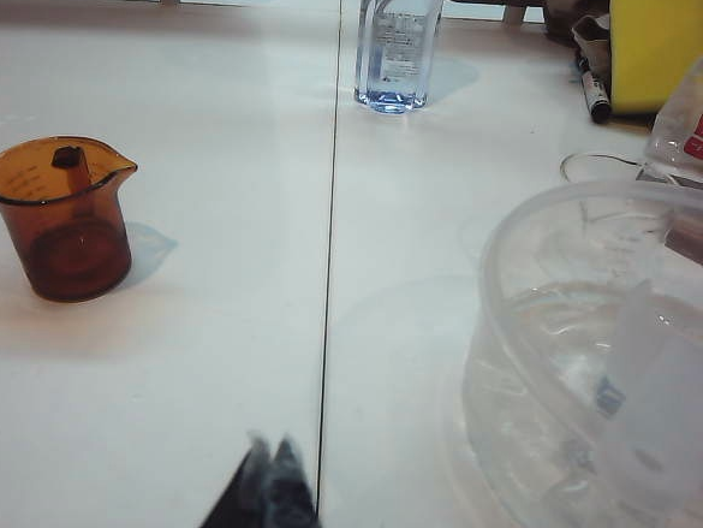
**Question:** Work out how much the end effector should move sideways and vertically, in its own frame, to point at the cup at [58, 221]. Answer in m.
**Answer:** 0.111 m to the left, 0.038 m down

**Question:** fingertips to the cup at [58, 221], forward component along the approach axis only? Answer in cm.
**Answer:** Roughly 14.4 cm

